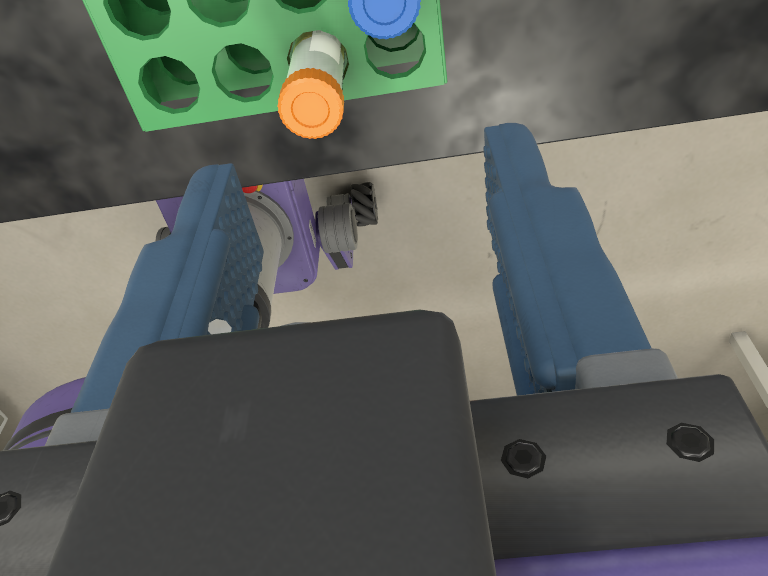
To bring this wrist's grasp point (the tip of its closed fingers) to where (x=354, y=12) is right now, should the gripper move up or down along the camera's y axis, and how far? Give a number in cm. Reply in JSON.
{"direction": "up", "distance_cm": 9.3}

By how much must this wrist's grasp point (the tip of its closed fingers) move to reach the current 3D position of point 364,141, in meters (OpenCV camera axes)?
(-0.009, -0.079, 0.281)

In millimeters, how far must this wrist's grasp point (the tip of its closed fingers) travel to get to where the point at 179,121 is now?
242

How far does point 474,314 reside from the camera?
176.7 centimetres

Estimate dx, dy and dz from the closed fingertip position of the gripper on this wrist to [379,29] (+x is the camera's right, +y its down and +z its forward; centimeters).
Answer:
(0.3, -8.8, 11.2)

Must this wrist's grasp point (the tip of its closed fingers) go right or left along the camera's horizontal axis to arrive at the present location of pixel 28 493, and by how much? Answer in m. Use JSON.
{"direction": "left", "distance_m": 0.038}

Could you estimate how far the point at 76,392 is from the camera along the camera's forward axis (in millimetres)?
606

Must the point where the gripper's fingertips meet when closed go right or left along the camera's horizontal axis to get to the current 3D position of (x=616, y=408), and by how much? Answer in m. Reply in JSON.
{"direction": "right", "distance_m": 0.031}

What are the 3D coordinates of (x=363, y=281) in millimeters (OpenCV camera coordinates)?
(-55, -18, 1677)

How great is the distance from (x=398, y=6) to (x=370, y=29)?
1.5 cm

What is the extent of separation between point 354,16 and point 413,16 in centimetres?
2.5

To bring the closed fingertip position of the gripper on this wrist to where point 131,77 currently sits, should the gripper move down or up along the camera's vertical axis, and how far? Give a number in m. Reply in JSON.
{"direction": "up", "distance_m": 0.091}

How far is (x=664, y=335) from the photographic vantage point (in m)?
1.838

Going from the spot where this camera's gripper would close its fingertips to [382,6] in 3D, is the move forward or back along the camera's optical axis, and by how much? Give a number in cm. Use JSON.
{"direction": "forward", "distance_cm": 10.7}

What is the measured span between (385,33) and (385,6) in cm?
1.1

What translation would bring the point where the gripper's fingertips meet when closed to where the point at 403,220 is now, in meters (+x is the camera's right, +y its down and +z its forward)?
(0.053, -0.144, 1.386)

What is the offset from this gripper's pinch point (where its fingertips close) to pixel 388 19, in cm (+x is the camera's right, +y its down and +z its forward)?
(0.6, -9.1, 11.0)

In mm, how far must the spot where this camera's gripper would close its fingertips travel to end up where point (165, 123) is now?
246

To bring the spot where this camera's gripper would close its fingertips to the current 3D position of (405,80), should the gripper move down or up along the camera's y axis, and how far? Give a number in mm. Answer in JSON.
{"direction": "up", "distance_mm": 91}

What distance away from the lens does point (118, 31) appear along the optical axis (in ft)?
1.060
